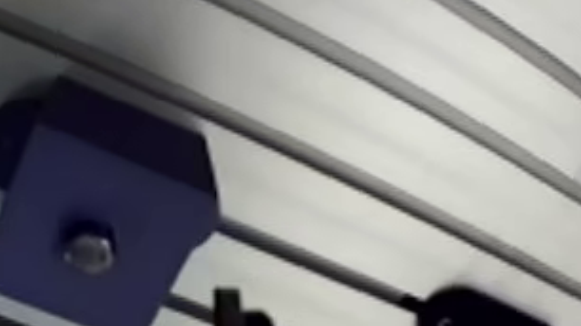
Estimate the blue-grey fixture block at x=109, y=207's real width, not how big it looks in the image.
75 millimeters

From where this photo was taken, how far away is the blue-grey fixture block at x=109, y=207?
274 millimeters

